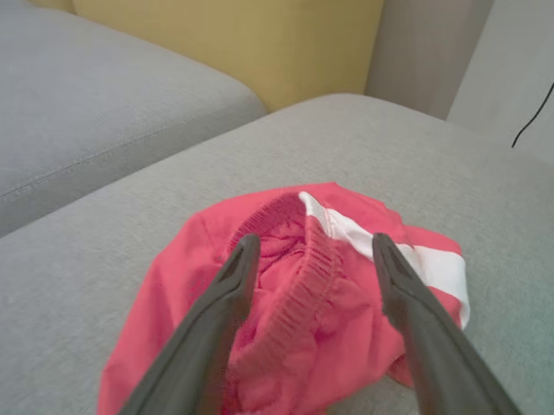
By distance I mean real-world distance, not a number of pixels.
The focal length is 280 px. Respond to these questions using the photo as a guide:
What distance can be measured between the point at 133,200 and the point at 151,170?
0.190 ft

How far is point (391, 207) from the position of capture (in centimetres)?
26.6

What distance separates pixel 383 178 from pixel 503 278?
14.9 cm

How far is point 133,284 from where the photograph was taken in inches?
8.10

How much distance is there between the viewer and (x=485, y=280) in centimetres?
20.6

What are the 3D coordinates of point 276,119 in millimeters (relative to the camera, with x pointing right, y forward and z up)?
(1, 432, 132)

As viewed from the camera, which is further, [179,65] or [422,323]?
[179,65]

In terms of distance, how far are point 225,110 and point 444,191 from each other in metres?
0.408

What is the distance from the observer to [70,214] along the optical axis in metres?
0.275

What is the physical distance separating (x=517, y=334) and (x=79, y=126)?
567mm

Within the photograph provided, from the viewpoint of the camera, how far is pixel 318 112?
1.468 ft

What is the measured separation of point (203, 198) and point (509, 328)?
274mm

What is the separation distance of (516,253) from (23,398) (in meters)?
0.366

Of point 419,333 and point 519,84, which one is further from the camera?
point 519,84

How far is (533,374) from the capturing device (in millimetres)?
156

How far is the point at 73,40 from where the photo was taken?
79.7 centimetres

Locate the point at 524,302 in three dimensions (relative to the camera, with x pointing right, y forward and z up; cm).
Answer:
(19.5, 19.3, -7.5)

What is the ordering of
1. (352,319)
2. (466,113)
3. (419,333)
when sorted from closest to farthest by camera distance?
(419,333), (352,319), (466,113)

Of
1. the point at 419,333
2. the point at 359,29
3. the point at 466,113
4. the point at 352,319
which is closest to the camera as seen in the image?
the point at 419,333

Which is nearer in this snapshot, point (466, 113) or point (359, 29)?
point (359, 29)

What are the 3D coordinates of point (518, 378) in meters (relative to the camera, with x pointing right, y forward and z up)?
(0.155, 0.154, -0.111)

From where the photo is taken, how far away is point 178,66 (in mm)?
666

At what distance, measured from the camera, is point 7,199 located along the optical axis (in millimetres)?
358
